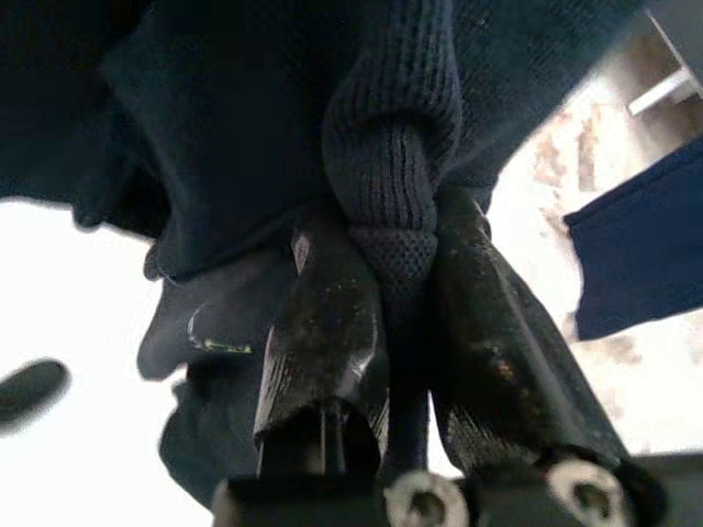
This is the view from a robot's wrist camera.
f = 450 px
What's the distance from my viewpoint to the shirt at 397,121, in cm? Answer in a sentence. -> As far as I can tell, the shirt at 397,121 is 6.3 centimeters from the camera.
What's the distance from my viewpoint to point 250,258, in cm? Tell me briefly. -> The camera sees point 250,258 at a depth of 12.5 centimeters.
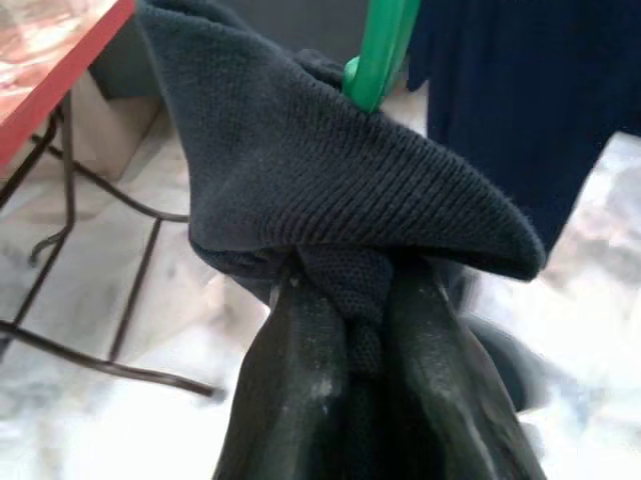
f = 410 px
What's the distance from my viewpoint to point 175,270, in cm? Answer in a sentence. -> As far as I can tell, point 175,270 is 105.9 centimeters from the camera.
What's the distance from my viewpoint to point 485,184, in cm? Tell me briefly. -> The camera sees point 485,184 at a depth of 6.3 centimeters.
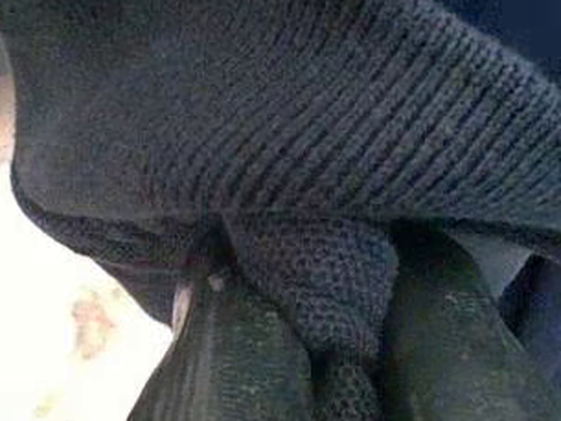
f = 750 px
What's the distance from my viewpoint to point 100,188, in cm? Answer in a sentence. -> As far as I can tell, point 100,188 is 8.5 centimeters from the camera.
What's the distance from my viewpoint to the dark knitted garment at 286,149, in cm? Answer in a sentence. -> The camera sees the dark knitted garment at 286,149 at a depth of 6.5 centimeters.
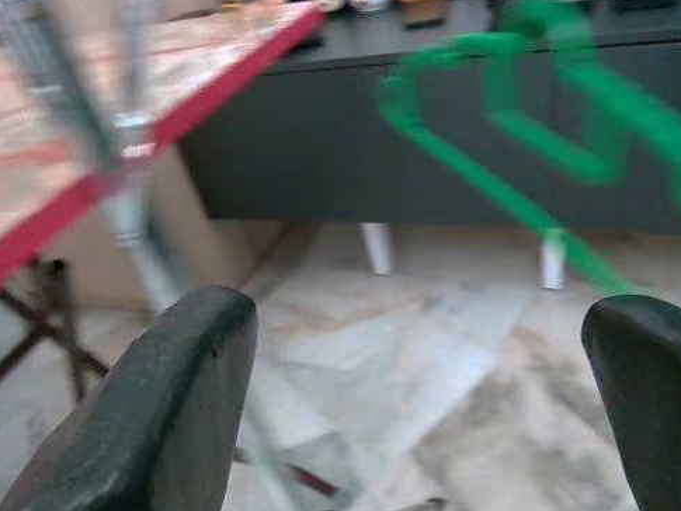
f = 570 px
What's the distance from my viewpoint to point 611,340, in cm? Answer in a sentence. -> As far as I can tell, point 611,340 is 8.8 centimeters from the camera.
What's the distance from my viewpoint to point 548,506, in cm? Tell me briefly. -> The camera sees point 548,506 at a depth of 80.5 centimeters.
